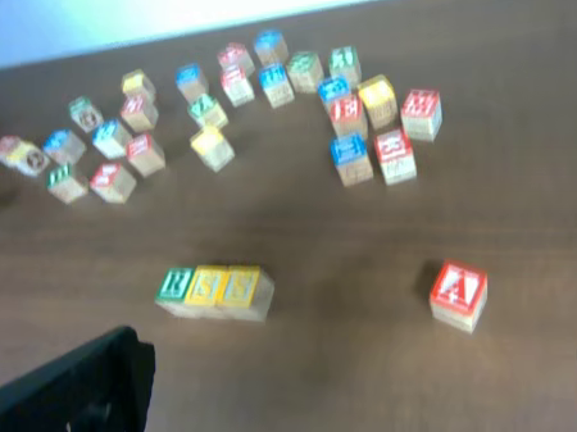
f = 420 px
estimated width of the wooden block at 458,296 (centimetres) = 3.4
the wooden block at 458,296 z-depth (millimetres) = 276
